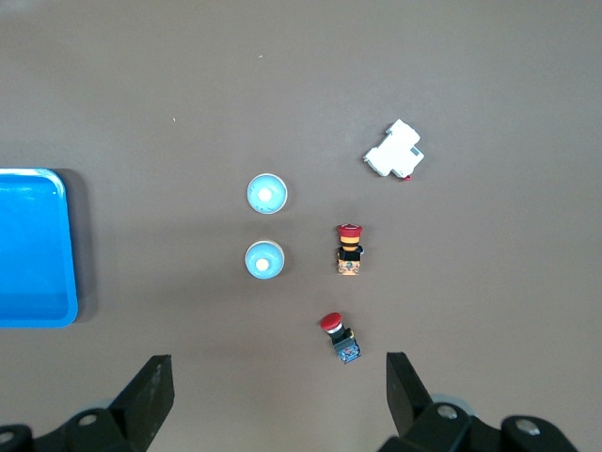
Operator: Which is further into the scene, point (169, 398) or point (312, 244)?
[A] point (312, 244)
[B] point (169, 398)
Robot: A
Operator: What's the camera depth reading for point (146, 308)?
[A] 1175 millimeters
[B] 335 millimeters
[C] 627 millimeters
Robot: C
Operator: From point (312, 244), how far is point (339, 15)?
[A] 354 millimeters
[B] 716 millimeters
Robot: A
Operator: From this vantage point, how far off is point (339, 15)?
[A] 545 millimeters
[B] 1062 millimeters
Robot: A
Operator: Quick one: depth of point (393, 234)?
[A] 180 millimeters
[B] 593 millimeters
[C] 1075 millimeters
[D] 327 millimeters
Robot: B
Operator: What distance is point (522, 68) from the camera at?
[A] 64 millimeters
[B] 131 millimeters
[C] 267 millimeters
[D] 547 millimeters
Robot: D
Operator: How far off is point (140, 281) from whoever took this picture?
[A] 354 millimeters
[B] 620 millimeters
Robot: B
